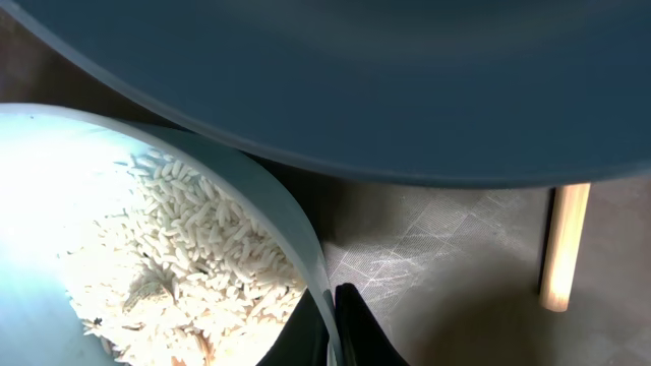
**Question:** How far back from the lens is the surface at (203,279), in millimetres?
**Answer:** 94

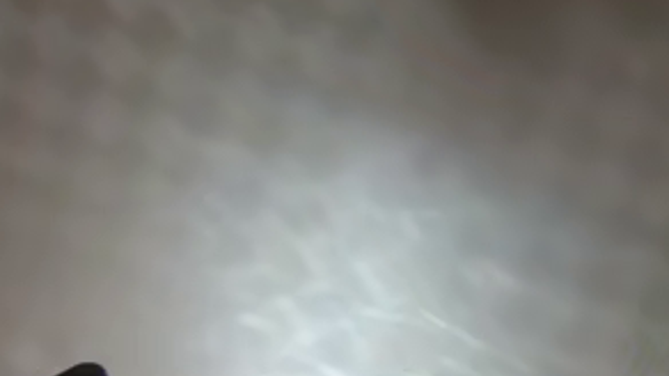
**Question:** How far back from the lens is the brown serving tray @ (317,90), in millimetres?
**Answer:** 201

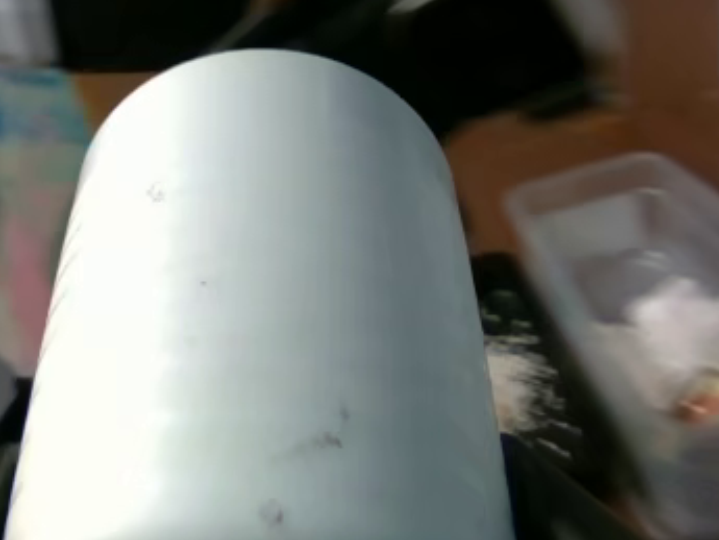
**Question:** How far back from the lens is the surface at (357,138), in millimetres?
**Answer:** 97

